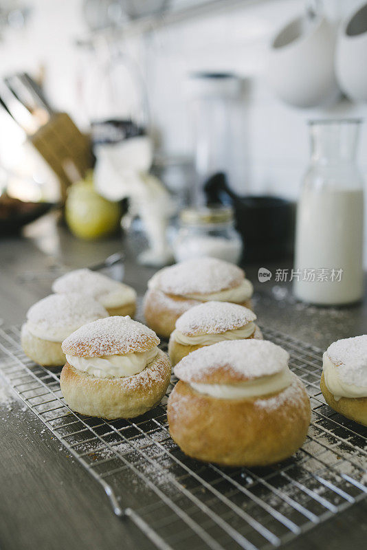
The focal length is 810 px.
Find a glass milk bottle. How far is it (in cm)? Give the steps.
Position in the image: (330, 218)
Opposite edges: (327, 304), (335, 120)
Size in the image = √((335 - 327)² + (304 - 120)²) = 184 px
True size ≈ 20.4 cm
Depth = focal length × true size / size in the image = 810 × 20.4 / 184 = 89.8 cm
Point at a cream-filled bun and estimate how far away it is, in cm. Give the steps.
Position in the image: (238, 405)
Opposite edges: (169, 398), (309, 412)
Size in the image = √((309 - 169)² + (412 - 398)²) = 141 px
True size ≈ 10.9 cm
Depth = focal length × true size / size in the image = 810 × 10.9 / 141 = 62.6 cm
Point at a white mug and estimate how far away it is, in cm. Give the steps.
Position in the image: (303, 62)
Opposite edges: (301, 106), (306, 16)
Size in the image = √((306 - 301)² + (106 - 16)²) = 90 px
True size ≈ 10.4 cm
Depth = focal length × true size / size in the image = 810 × 10.4 / 90 = 93.6 cm
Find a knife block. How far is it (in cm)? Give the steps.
Position in the image: (63, 149)
Opposite edges: (51, 116), (75, 180)
Size in the image = √((75 - 51)² + (180 - 116)²) = 68 px
True size ≈ 11.3 cm
Depth = focal length × true size / size in the image = 810 × 11.3 / 68 = 134.6 cm
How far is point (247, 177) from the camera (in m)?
1.18
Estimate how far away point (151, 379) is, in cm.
68.3
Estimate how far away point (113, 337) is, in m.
0.68
